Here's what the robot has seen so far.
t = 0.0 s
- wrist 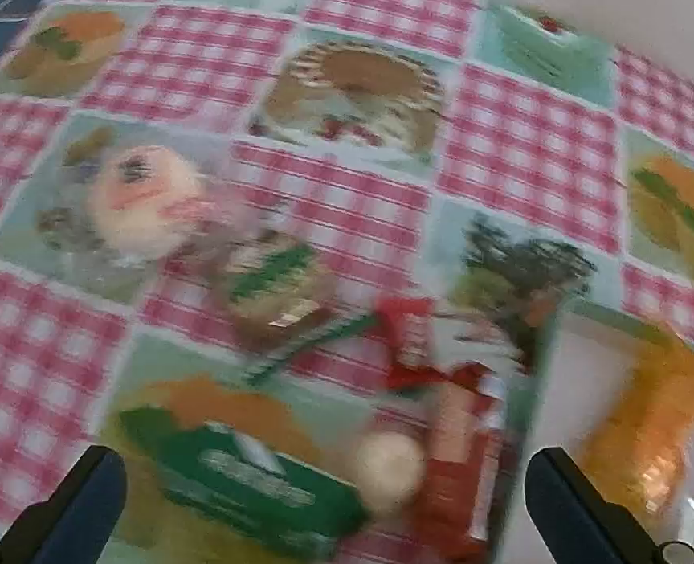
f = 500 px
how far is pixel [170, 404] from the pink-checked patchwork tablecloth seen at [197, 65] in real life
9 in

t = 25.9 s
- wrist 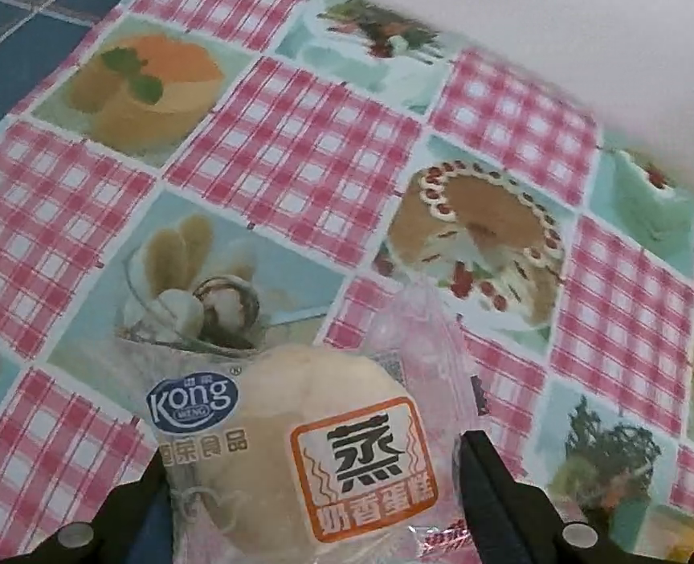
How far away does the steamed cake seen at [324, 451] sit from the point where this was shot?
4 in

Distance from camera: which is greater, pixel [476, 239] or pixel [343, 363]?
pixel [476, 239]

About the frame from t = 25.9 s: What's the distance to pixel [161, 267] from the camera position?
9 in

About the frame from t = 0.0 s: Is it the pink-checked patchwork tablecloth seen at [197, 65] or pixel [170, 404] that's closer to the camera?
pixel [170, 404]

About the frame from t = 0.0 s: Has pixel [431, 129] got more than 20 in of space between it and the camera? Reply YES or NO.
NO

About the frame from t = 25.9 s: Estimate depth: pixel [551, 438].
10 in

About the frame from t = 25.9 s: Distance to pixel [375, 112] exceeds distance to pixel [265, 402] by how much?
8 in

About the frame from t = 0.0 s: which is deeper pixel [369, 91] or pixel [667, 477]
pixel [369, 91]

